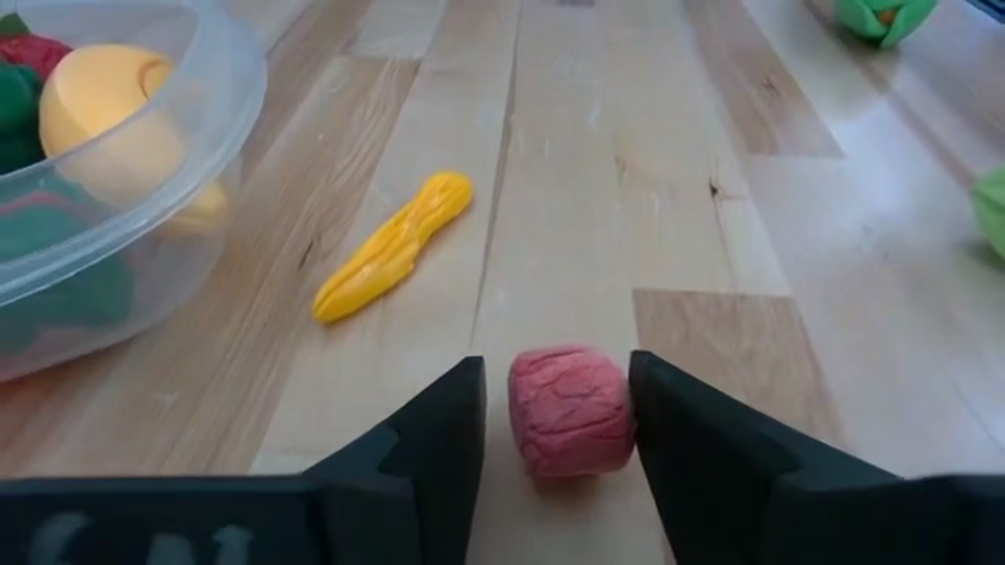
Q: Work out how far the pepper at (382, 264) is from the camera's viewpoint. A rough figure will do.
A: 6 inches.
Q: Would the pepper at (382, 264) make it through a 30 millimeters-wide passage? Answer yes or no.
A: Yes
